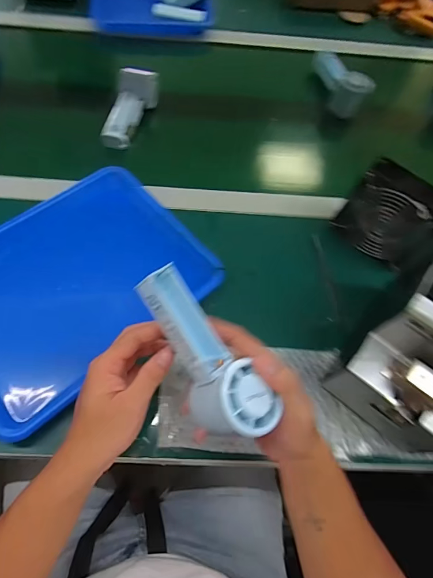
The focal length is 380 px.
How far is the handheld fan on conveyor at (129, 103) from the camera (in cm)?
63.2
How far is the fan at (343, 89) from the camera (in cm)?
71.3
